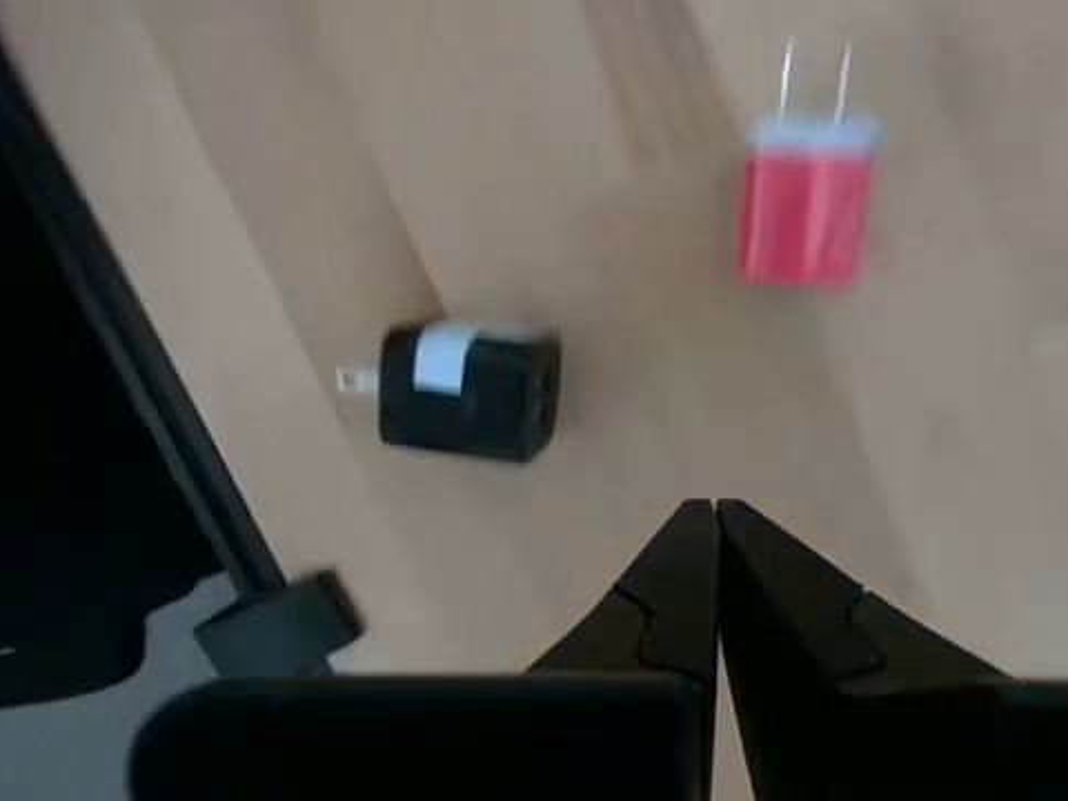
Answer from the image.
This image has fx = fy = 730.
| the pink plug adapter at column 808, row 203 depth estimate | 15.8 cm |
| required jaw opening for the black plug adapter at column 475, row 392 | 3.3 cm |
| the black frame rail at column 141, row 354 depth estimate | 22.9 cm |
